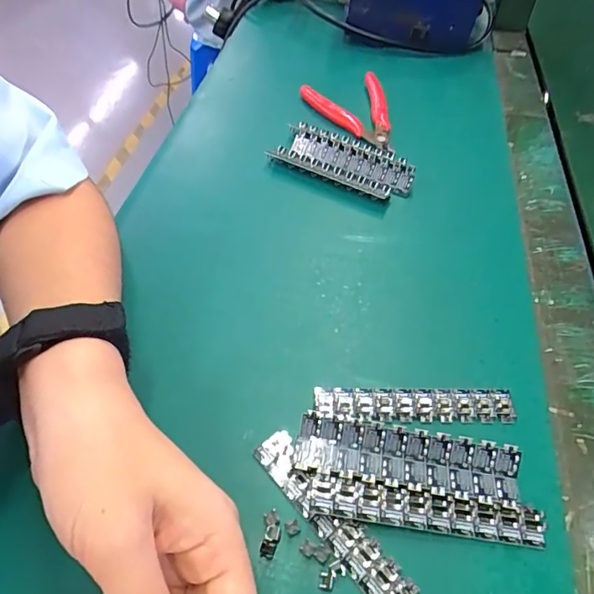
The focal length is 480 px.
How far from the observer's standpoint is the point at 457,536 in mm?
222

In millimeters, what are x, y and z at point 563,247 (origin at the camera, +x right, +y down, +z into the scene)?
(195, -37, 352)

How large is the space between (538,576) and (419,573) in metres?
0.05

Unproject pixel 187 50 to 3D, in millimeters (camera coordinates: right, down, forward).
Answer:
(-301, -677, 1319)

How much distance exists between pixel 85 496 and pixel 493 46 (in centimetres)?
62.5

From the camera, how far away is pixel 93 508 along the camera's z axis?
0.16 metres

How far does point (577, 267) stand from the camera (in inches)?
13.38

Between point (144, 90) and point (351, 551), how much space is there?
6.618ft

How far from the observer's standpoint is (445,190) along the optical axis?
0.41 m

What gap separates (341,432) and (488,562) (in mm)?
87

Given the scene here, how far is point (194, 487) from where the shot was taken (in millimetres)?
181

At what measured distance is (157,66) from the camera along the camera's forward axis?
57.43 inches

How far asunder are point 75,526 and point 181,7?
1.34 m

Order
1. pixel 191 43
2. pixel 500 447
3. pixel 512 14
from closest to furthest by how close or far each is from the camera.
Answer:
pixel 500 447 → pixel 512 14 → pixel 191 43

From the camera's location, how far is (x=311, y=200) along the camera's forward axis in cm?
37.9

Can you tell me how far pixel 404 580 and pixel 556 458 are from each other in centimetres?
10.5

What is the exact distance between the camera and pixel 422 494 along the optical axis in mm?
229

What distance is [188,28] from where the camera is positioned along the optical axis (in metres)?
1.25

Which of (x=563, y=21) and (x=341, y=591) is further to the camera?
(x=563, y=21)

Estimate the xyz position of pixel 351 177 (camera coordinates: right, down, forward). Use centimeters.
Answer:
(4.4, -9.6, 38.6)

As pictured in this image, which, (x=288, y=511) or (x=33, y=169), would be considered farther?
(x=33, y=169)

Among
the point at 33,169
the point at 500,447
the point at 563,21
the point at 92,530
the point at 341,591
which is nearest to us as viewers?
the point at 92,530

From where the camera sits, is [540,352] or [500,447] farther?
[540,352]
